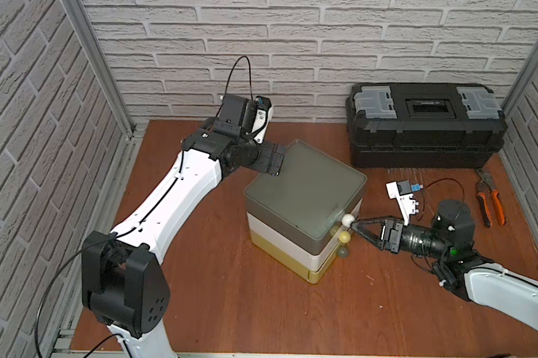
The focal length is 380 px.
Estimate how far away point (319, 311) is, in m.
0.87
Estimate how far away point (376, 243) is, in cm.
74.8
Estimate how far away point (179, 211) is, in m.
0.52
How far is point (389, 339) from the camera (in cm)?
83.3
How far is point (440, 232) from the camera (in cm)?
70.0
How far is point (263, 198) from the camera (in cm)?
80.5
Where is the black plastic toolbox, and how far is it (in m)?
(452, 107), 1.043 m
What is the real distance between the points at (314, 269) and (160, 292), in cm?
42.4
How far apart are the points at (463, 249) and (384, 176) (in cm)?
43.6
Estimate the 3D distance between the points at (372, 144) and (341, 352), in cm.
51.6
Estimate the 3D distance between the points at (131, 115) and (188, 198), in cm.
82.6
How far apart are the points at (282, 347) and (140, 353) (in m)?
0.35
